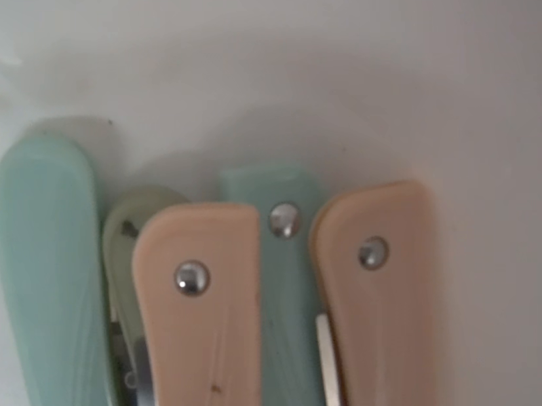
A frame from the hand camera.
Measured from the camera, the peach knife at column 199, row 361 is 75 millimetres away.
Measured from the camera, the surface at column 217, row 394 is 75 millimetres away.
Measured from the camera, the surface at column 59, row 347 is 82 millimetres away.
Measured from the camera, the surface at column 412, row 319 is 88 millimetres away.
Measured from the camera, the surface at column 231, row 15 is 95 millimetres away.
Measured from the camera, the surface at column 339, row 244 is 84 millimetres away.
